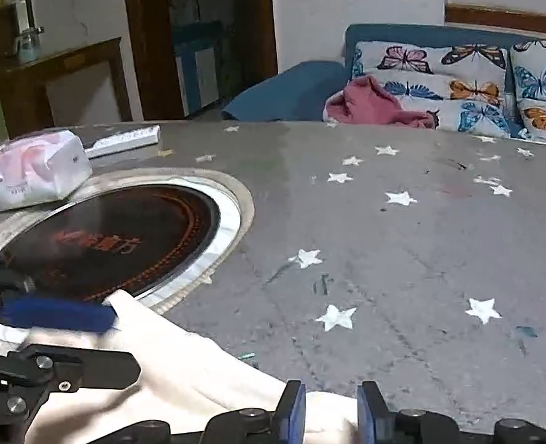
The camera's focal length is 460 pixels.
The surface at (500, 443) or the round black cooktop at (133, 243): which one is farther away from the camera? The round black cooktop at (133, 243)
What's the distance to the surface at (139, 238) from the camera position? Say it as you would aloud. Thirty-nine centimetres
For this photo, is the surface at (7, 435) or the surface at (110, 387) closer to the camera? The surface at (7, 435)
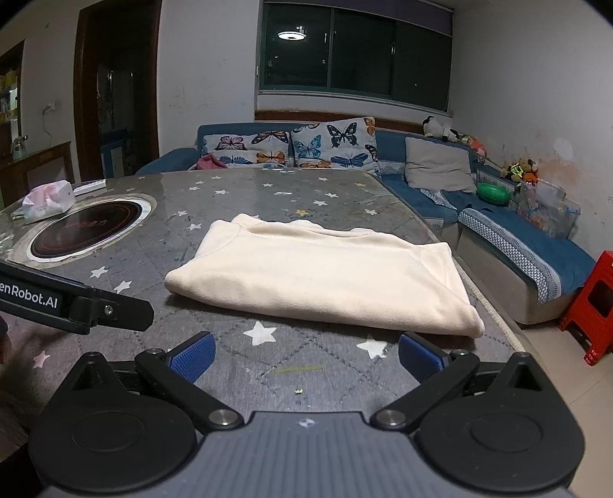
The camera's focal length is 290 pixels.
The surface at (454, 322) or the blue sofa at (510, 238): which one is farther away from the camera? The blue sofa at (510, 238)
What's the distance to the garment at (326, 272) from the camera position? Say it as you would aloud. Twenty-six centimetres
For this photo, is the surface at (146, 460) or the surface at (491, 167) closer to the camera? The surface at (146, 460)
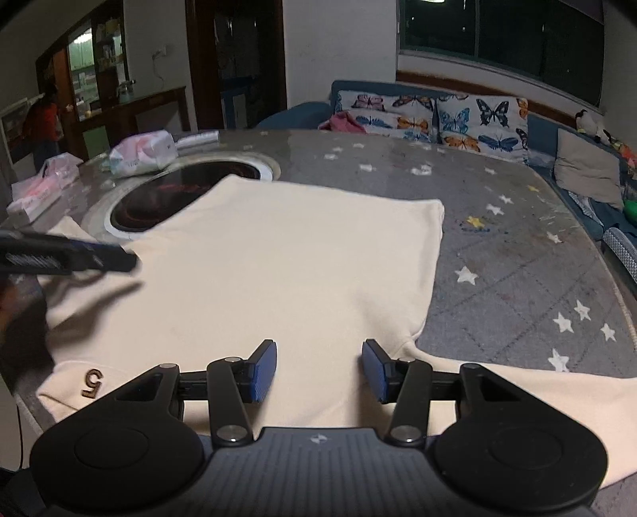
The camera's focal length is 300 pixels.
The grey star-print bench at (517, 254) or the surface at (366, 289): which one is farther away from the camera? The grey star-print bench at (517, 254)
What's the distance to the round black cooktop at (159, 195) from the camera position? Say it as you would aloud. Thirty-nine centimetres
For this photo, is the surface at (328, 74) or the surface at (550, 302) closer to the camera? The surface at (550, 302)
